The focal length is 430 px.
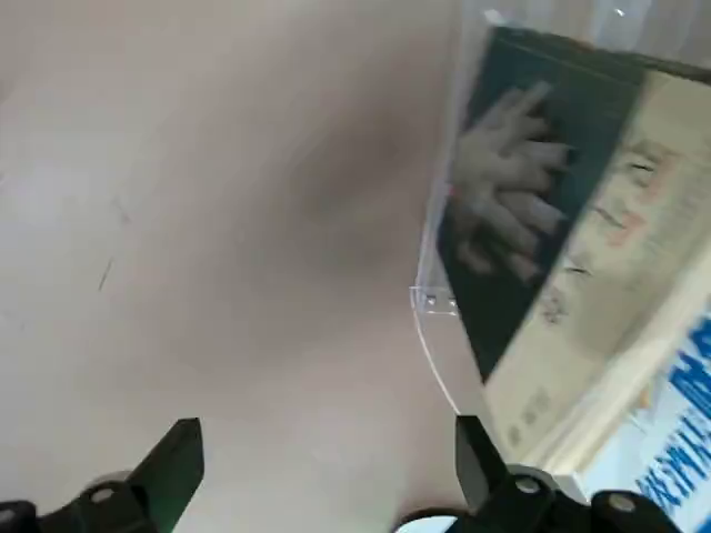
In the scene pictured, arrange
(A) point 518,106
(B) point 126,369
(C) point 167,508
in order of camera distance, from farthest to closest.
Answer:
(B) point 126,369, (A) point 518,106, (C) point 167,508

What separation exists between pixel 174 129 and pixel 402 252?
0.206 metres

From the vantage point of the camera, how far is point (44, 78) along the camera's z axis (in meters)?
0.309

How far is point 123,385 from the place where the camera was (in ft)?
1.617

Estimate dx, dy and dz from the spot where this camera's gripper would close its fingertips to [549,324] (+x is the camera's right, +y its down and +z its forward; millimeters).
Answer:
(93, -30, 32)

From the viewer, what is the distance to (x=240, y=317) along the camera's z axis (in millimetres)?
425

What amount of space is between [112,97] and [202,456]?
284mm

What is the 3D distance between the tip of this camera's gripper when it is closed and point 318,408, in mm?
359

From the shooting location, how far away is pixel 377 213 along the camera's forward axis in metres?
0.356

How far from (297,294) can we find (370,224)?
102 mm

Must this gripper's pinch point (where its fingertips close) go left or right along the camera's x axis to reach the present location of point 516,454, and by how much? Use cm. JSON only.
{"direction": "right", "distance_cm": 8.0}

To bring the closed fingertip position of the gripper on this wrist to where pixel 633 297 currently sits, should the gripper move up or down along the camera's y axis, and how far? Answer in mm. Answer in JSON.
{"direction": "up", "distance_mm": 45}

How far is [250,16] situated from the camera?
28.1 centimetres

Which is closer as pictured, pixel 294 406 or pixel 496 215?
pixel 496 215

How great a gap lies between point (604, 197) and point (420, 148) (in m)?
0.179

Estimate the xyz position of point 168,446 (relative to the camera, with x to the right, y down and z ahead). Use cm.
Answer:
(-5.4, 5.1, 12.1)

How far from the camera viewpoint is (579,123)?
18.1cm

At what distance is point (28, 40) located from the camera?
296 mm

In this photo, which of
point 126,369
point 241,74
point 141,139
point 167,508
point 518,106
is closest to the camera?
point 167,508

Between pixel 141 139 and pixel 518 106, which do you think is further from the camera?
pixel 141 139

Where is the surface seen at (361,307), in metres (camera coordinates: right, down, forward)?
(0.004, 0.037, 0.411)

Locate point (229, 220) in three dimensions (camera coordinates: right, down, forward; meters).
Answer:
(-0.109, -0.041, 0.366)

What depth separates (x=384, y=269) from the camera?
1.264 ft

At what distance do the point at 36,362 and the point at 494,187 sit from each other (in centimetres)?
51.9

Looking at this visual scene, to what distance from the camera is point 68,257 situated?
1.301ft

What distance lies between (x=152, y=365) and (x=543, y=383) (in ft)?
1.389

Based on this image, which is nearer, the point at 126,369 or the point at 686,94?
the point at 686,94
